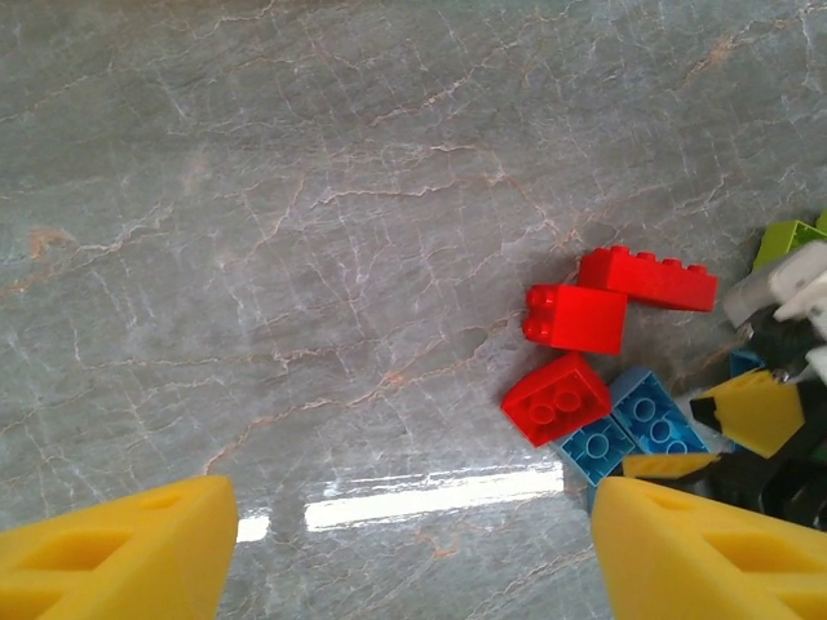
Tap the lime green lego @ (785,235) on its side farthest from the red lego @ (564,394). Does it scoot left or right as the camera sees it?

Left

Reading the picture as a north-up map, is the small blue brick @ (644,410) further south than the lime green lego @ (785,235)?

Yes

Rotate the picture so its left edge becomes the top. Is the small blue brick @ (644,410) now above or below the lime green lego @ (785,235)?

Above

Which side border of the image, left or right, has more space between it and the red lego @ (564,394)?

Left

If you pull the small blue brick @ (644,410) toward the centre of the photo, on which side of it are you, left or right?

Left

